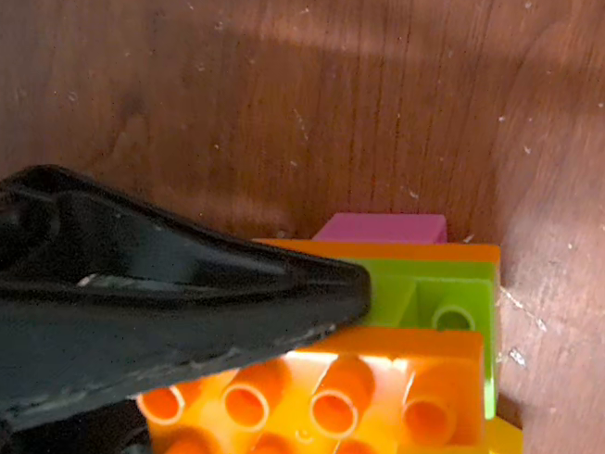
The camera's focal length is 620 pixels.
**Any idea how far the surface at 283,45 is from the surface at 509,40? No need to be exact.**
~58 millimetres

**I'd like the distance from the camera to the surface at 233,129. No need to be exact.**
The camera is 177 millimetres from the surface at 233,129.

**Tell me the depth offset from the surface at 404,371 to the surface at 283,45. No need to be exact.**
The surface at 283,45 sits 50 millimetres further back.

